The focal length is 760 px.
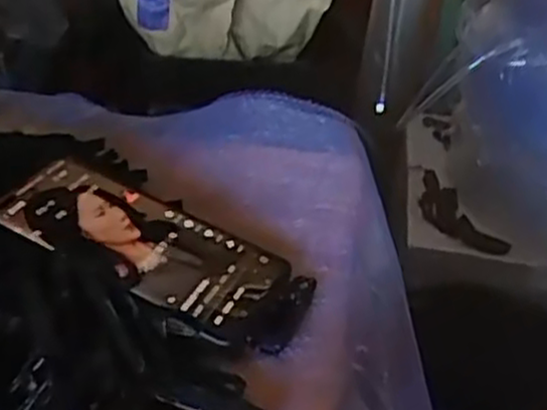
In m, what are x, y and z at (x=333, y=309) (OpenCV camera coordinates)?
(0.033, 0.058, 0.424)

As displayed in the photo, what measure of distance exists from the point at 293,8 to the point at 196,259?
92.0 centimetres

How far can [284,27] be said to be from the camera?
1.28 metres

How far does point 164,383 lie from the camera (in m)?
0.35

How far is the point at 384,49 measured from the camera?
1189 mm

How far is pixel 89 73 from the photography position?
1474 mm

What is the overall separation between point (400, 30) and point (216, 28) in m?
0.29

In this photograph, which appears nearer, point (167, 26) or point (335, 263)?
point (335, 263)

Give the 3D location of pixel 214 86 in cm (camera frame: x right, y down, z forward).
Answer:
(-10.0, -20.1, 129.8)

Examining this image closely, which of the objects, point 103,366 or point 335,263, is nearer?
point 103,366

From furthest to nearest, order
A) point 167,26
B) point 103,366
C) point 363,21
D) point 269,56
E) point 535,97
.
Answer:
point 363,21
point 269,56
point 167,26
point 535,97
point 103,366

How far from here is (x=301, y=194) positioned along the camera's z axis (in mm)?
524

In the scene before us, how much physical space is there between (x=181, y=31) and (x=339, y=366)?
0.89 meters

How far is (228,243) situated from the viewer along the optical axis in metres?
0.44

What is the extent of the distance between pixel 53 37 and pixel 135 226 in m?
0.98

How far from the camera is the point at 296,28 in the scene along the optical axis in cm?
128.7

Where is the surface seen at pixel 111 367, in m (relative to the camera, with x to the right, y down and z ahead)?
(-0.074, 0.074, 0.347)

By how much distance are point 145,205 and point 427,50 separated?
853mm

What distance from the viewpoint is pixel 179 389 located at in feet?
1.16

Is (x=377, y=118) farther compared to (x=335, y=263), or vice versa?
(x=377, y=118)

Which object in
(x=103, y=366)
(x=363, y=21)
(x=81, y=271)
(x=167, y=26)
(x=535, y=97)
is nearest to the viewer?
(x=103, y=366)

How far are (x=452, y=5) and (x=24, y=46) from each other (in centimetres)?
68.7

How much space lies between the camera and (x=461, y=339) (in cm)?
80.4
